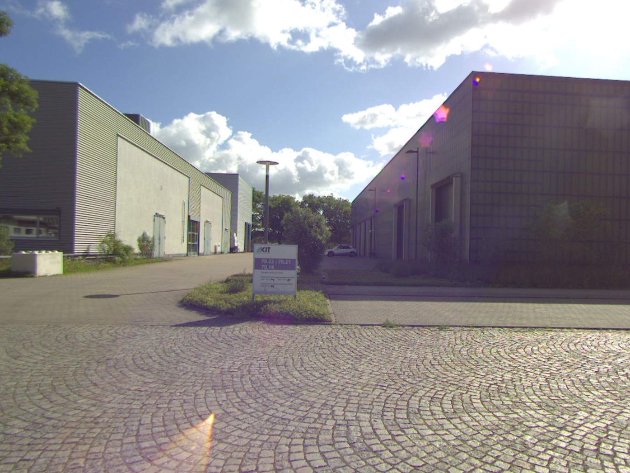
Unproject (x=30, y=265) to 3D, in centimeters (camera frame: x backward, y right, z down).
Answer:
(-1572, -953, 94)

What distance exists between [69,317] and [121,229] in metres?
22.5

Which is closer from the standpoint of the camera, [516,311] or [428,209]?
[516,311]

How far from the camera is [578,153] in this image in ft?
76.1

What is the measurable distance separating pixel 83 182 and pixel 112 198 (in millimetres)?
3465

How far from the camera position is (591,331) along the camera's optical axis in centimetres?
736

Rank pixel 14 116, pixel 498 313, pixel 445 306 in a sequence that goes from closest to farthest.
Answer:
1. pixel 498 313
2. pixel 445 306
3. pixel 14 116

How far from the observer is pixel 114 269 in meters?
17.8

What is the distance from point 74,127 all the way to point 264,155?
1258 cm

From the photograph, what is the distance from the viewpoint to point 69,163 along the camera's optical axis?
75.0 ft

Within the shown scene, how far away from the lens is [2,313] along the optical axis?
26.5 feet

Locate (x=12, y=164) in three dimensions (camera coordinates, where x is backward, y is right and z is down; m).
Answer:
(-22.73, -14.56, -3.32)

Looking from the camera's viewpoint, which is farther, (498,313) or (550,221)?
(550,221)

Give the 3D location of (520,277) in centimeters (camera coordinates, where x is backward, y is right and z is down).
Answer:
(-1592, 760, 147)

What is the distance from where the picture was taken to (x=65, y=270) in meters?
16.4

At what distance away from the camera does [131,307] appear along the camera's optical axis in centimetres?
876

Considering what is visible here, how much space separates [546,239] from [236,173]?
5822 centimetres

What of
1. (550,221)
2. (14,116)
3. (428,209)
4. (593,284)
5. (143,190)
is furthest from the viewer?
(143,190)

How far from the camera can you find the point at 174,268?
63.8ft

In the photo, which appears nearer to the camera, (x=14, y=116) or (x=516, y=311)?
(x=516, y=311)

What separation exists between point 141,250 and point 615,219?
2777cm

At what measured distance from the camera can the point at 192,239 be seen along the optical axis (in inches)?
1823

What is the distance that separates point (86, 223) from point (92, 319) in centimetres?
1845
